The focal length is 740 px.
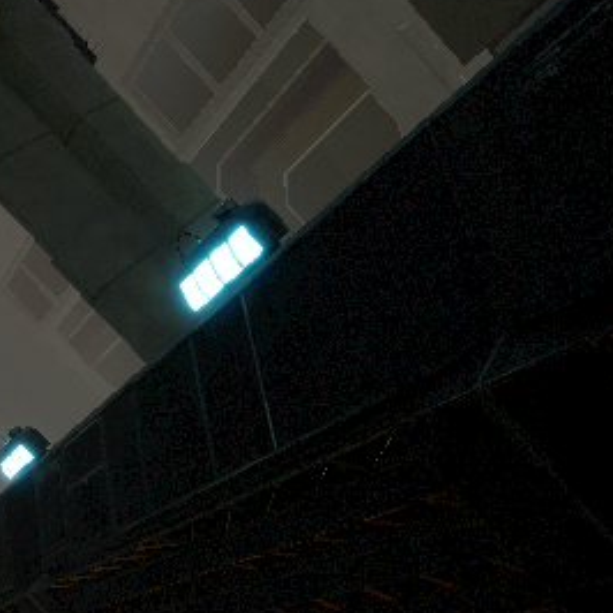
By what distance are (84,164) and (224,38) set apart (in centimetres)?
1296

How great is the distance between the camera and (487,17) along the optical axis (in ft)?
39.3

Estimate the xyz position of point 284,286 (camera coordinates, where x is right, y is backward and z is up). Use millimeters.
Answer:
(-106, -3770, 112)

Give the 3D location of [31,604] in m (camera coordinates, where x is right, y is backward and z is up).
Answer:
(-2.59, -7.33, -2.79)

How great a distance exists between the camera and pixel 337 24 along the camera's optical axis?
1839 cm

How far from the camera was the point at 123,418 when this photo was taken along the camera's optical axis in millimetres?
5443

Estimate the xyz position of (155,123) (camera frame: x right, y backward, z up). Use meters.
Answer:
(-4.86, -23.85, 6.01)

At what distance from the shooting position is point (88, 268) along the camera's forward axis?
815 cm

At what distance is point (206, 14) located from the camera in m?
20.6

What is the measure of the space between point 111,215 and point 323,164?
13525 millimetres

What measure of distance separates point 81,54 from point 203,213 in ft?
8.78

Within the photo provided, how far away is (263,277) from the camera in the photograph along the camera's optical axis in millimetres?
3929

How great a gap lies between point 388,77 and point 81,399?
30.3 metres

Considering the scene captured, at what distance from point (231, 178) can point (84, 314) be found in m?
12.8

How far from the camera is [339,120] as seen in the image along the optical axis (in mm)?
20042

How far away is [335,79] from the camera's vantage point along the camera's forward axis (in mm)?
19437

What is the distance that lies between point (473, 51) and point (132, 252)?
7407mm

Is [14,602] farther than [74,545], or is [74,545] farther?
[14,602]

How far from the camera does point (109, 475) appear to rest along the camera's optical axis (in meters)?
5.64
